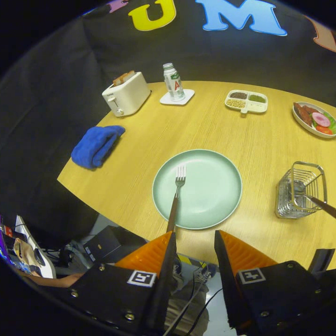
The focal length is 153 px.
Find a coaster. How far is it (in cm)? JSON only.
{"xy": [187, 97], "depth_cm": 57.5}
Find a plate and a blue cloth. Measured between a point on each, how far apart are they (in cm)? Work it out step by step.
Plate: pixel (215, 186), depth ≈ 34.5 cm
Blue cloth: pixel (96, 146), depth ≈ 41.9 cm
Gap in the image plane ≈ 38.3 cm
Depth gap = 41.9 − 34.5 = 7.4 cm
Distance = √(gap in the image plane² + depth gap²) = √(38.3² + 7.4²) = 39.0 cm
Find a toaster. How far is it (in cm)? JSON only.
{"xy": [125, 93], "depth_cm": 48.6}
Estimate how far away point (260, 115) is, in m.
0.462
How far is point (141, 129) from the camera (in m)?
0.520
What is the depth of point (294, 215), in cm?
24.2
